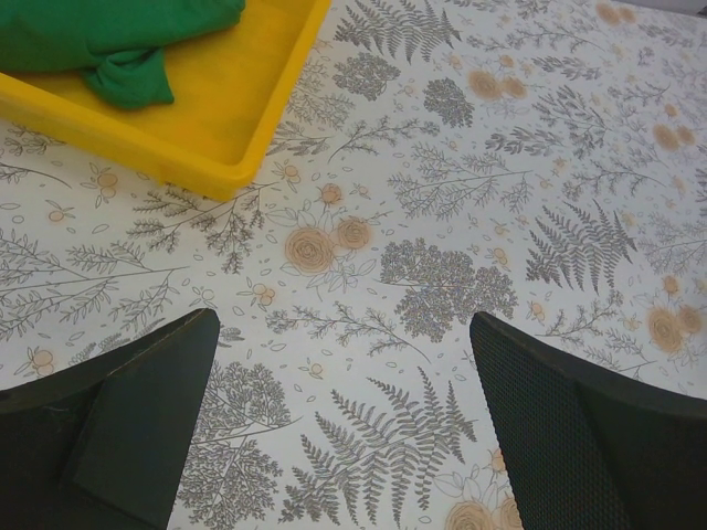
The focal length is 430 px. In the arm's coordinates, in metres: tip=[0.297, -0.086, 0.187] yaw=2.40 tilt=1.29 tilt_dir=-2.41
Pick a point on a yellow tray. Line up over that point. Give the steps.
Yellow tray: at (202, 144)
Spot straight below the gripper: (267, 384)
Gap right in the picture ≈ -0.066 m
Gap up in the picture ≈ 0.183 m
Picture right, in the arm's axes = (cos(yaw), sin(yaw)) = (cos(2.40), sin(2.40)) = (-0.737, 0.675)
Picture up, in the arm's axes = (-sin(yaw), cos(yaw)) = (-0.675, -0.737)
Move = gap right × picture right + gap up × picture up = -0.066 × (-0.737, 0.675) + 0.183 × (-0.675, -0.737) = (-0.075, -0.179) m
Target = tip + move = (0.297, -0.086) + (-0.075, -0.179) = (0.222, -0.265) m
Distance to move = √((-0.075)² + (-0.179)²) = 0.194 m
Lined up already (within 0.02 m)? 0.194 ≥ 0.02, so no
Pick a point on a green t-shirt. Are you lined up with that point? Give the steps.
Green t-shirt: at (108, 39)
Spot straight below the gripper: (267, 384)
Gap right in the picture ≈ -0.139 m
Gap up in the picture ≈ 0.231 m
Picture right, in the arm's axes = (cos(yaw), sin(yaw)) = (cos(2.40), sin(2.40)) = (-0.737, 0.675)
Picture up, in the arm's axes = (-sin(yaw), cos(yaw)) = (-0.675, -0.737)
Move = gap right × picture right + gap up × picture up = -0.139 × (-0.737, 0.675) + 0.231 × (-0.675, -0.737) = (-0.053, -0.264) m
Target = tip + move = (0.297, -0.086) + (-0.053, -0.264) = (0.244, -0.350) m
Distance to move = √((-0.053)² + (-0.264)²) = 0.269 m
Lined up (within 0.02 m)? 0.269 ≥ 0.02, so no
